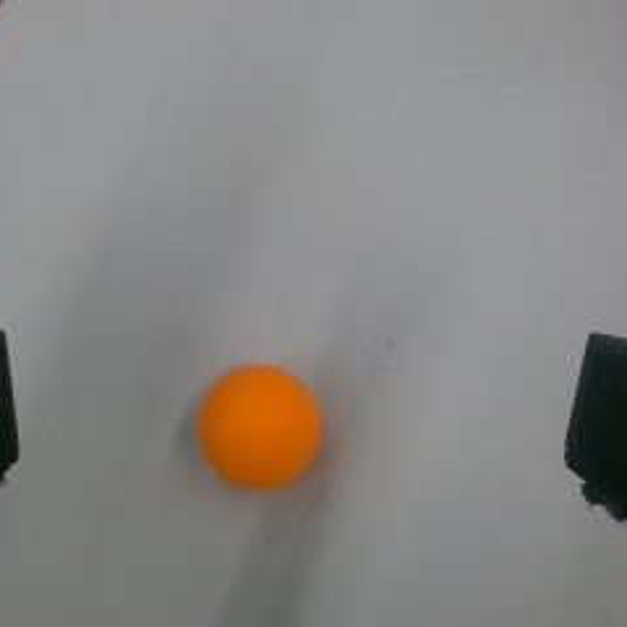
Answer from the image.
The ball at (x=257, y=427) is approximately 4.0 centimetres in width.
